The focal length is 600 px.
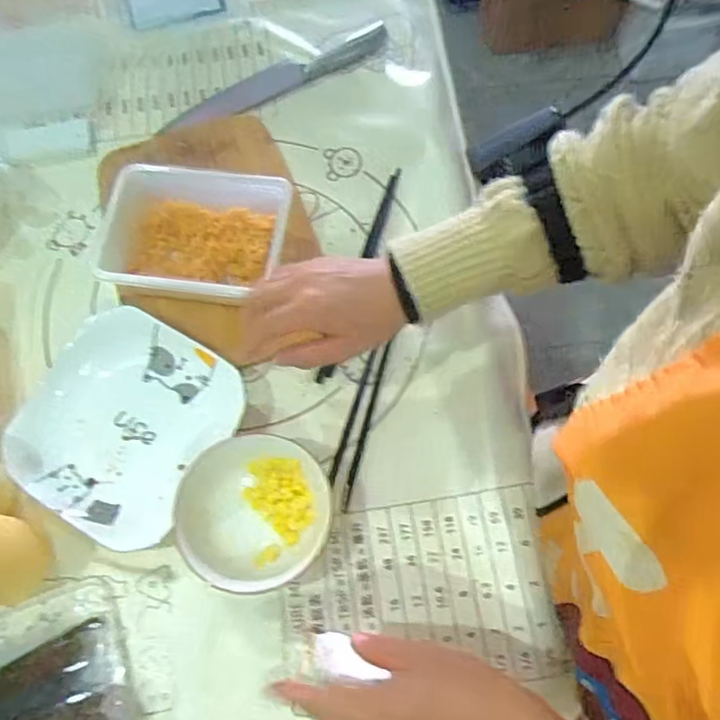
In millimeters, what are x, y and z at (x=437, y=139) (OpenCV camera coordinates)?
(82, -231, 625)

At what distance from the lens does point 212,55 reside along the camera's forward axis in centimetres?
70.6

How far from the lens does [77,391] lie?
53.3 cm

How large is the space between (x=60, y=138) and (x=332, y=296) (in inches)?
17.19

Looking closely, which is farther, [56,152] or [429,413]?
[56,152]

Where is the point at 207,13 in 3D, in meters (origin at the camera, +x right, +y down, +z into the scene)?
(-0.183, -0.415, 0.718)

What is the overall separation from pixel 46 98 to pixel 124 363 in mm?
338

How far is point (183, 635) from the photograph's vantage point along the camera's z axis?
48.0 cm

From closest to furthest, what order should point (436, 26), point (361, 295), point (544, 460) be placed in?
point (361, 295)
point (544, 460)
point (436, 26)

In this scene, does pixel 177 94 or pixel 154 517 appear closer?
pixel 154 517

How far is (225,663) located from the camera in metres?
0.474

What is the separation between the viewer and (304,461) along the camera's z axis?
47.9 centimetres

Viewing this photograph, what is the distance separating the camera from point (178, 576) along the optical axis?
1.620 ft

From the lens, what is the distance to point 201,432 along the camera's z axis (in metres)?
0.515

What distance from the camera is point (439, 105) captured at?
25.28 inches

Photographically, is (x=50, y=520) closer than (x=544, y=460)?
No

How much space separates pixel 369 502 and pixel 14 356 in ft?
1.182

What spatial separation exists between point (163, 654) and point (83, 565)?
99mm

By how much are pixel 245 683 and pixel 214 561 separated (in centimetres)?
10.1

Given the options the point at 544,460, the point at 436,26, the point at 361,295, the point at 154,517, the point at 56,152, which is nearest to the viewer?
the point at 361,295

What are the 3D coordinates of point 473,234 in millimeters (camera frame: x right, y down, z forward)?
(77, -85, 404)

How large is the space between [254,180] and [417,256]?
0.717ft

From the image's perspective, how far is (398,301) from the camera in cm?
41.2
